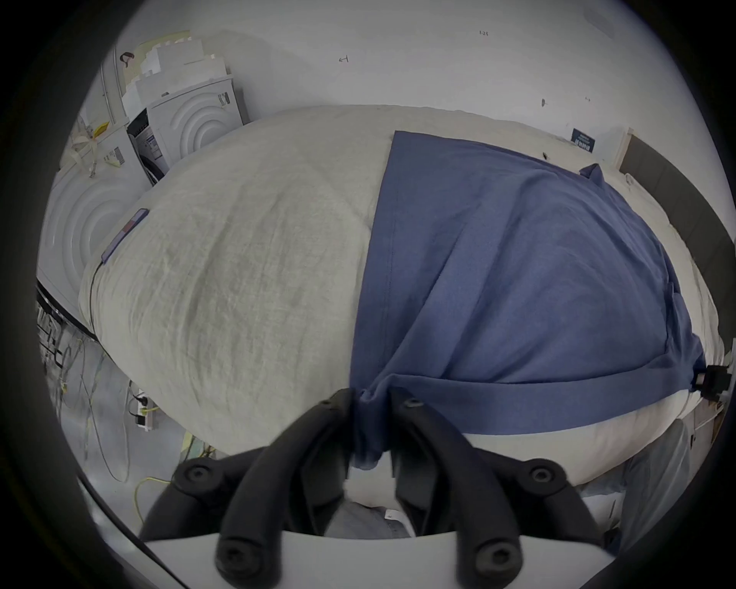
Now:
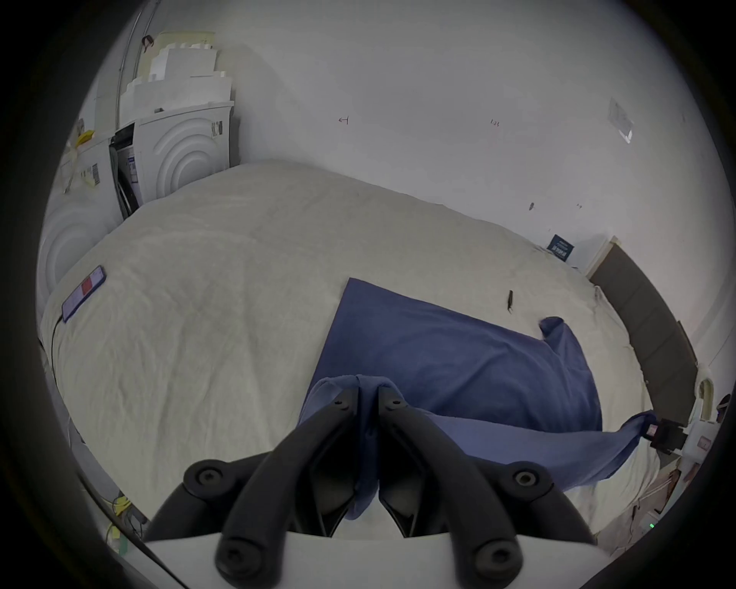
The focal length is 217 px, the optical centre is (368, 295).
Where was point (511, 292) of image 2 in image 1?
[544, 153]
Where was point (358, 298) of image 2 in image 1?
[408, 139]
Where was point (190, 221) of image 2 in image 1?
[227, 149]
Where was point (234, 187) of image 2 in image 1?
[259, 126]
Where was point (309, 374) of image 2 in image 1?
[382, 174]
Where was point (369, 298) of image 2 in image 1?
[418, 139]
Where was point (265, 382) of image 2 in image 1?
[338, 184]
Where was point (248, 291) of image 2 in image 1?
[303, 152]
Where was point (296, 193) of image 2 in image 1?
[320, 114]
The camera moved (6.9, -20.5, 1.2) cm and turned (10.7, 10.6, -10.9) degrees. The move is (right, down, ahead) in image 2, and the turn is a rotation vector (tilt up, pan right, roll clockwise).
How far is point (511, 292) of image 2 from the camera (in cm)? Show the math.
Same point in image 1: (544, 153)
Lens distortion: too large to triangulate
Estimated depth: about 50.3 cm
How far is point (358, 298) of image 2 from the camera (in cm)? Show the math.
Same point in image 1: (408, 139)
Lens distortion: too large to triangulate
Estimated depth: about 36.3 cm
